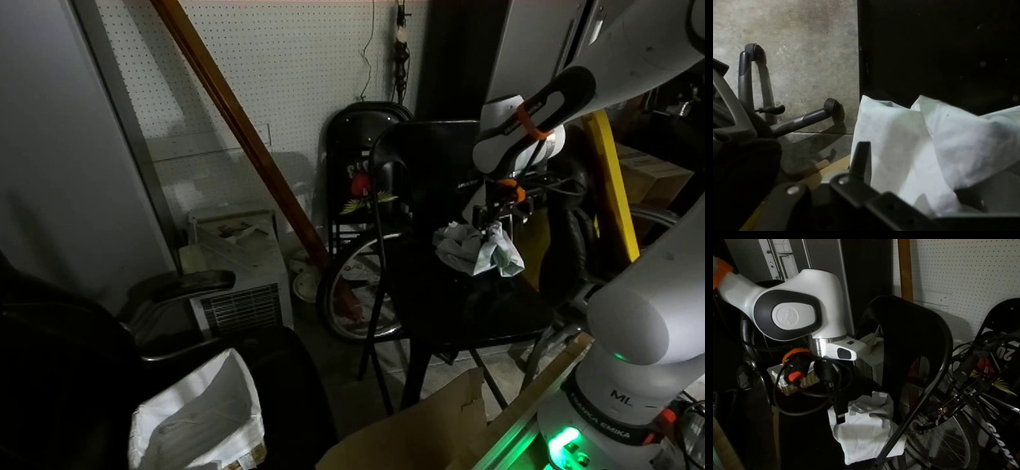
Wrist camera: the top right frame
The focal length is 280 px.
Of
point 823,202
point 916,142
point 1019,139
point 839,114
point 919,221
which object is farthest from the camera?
point 839,114

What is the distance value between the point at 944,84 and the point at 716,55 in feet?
4.067

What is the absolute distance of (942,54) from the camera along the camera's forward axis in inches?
11.11

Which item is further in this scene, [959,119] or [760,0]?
[760,0]

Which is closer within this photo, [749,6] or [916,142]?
[916,142]

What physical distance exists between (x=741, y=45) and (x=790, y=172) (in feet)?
1.888

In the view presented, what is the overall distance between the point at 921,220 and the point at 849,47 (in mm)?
1055

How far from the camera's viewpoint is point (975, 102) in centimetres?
28.1

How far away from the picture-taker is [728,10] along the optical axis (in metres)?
1.221

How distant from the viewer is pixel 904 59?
29.5cm

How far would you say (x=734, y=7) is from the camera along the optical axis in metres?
1.209

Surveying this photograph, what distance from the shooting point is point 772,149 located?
83.0 cm

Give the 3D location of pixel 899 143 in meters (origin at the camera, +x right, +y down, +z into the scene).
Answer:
(0.022, 0.019, 0.190)

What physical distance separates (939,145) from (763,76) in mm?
1176

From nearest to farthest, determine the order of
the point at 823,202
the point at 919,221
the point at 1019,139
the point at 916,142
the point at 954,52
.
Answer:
1. the point at 919,221
2. the point at 823,202
3. the point at 1019,139
4. the point at 916,142
5. the point at 954,52

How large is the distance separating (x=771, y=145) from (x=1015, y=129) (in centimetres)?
75.2

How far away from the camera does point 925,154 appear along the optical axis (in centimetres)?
18.0

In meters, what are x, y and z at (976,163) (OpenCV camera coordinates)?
(0.064, 0.028, 0.159)

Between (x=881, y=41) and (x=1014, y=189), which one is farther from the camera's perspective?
(x=881, y=41)

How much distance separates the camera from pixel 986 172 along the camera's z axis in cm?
16.2

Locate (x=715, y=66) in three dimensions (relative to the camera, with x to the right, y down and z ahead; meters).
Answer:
(-0.443, -0.144, 0.892)

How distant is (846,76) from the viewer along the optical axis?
112.4cm

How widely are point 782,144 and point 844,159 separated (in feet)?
1.381
